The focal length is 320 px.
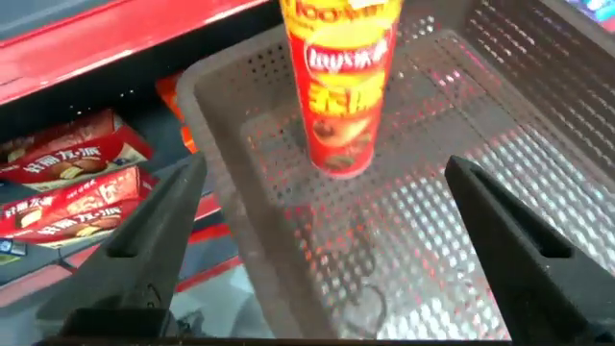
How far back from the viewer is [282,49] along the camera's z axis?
325 millimetres

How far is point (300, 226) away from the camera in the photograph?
333 mm

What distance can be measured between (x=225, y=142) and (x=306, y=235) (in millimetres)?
126

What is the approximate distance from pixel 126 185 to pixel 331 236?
385mm

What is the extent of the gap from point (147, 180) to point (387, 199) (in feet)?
1.410

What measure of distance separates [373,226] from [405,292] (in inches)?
2.77

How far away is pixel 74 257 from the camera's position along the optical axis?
598mm

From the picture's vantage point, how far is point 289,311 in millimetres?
223

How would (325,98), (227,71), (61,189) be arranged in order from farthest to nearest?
(61,189) > (227,71) > (325,98)

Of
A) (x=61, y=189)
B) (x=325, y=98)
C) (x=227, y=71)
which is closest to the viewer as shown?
(x=325, y=98)

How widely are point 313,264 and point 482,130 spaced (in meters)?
0.244

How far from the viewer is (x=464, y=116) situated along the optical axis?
0.364 metres

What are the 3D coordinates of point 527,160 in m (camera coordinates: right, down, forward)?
(0.242, -0.013, 0.337)

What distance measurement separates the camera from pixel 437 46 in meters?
0.399

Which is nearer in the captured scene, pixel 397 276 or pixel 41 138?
pixel 397 276

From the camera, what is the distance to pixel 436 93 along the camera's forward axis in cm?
37.8

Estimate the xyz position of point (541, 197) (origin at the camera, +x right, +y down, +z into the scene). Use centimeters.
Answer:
(24.6, 2.6, 32.2)

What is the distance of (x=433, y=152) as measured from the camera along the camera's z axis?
352 millimetres

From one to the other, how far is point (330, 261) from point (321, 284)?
2.4 centimetres

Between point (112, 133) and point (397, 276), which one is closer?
point (397, 276)

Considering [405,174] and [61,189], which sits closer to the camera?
[405,174]

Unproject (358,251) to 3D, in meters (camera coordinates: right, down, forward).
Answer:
(0.055, 0.081, 0.320)

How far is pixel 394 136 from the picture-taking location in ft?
1.190
